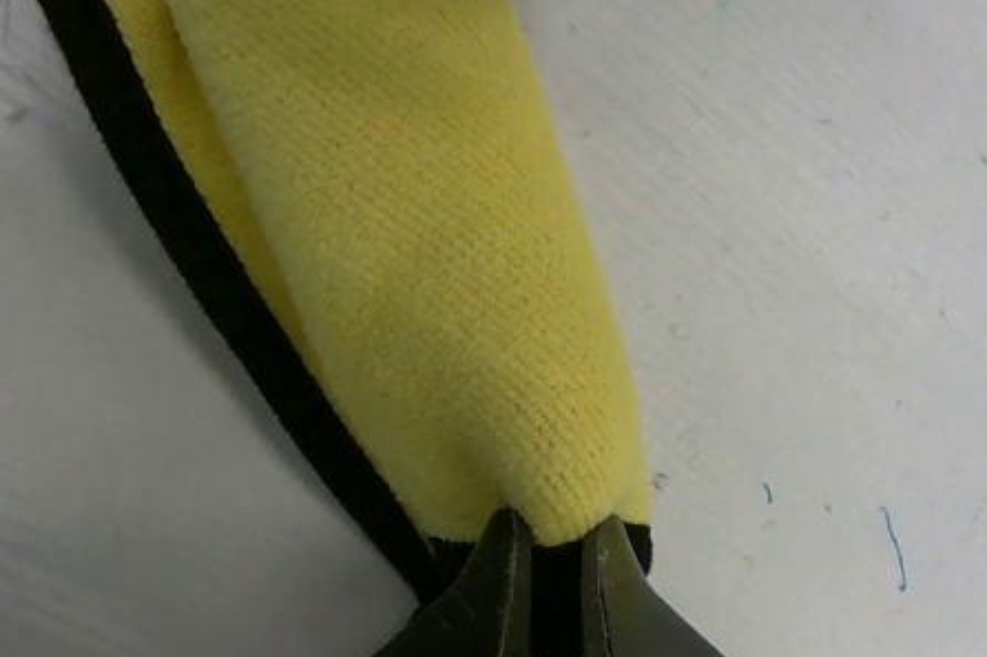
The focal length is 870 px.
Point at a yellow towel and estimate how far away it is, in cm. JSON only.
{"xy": [299, 63], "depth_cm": 13.5}
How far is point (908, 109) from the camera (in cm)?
23.7
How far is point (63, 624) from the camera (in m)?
0.155
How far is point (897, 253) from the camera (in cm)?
23.4
